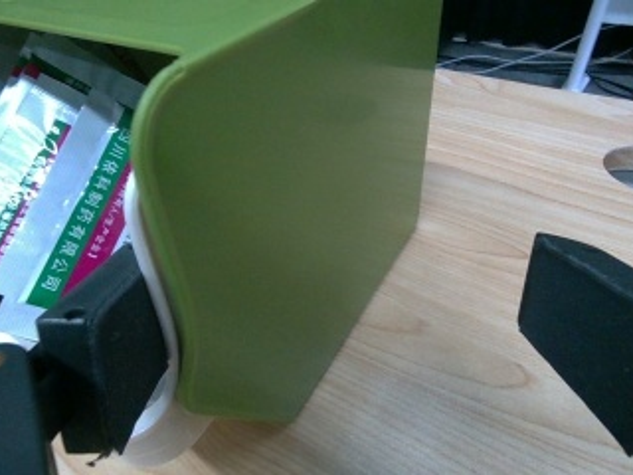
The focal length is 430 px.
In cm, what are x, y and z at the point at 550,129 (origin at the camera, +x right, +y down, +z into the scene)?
(15.2, -7.0, 28.0)

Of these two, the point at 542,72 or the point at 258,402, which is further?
the point at 542,72

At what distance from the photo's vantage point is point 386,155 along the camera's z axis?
15.1 cm

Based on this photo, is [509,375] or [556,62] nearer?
[509,375]

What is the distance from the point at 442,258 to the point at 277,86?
144mm

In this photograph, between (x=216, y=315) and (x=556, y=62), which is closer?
(x=216, y=315)

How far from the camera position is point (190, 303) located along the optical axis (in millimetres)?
76

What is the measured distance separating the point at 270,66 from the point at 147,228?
0.037 meters

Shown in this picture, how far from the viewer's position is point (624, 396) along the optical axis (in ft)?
0.220

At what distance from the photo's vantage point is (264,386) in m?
0.120

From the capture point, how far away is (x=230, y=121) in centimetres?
7.5

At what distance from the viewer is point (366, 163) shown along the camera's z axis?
13.7 cm

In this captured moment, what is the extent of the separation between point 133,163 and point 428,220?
0.185 metres

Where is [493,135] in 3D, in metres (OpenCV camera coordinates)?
(0.115, -0.066, 0.281)

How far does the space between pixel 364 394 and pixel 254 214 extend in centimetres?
9.7

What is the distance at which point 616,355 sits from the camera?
0.224 feet

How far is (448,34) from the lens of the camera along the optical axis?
198.8 centimetres
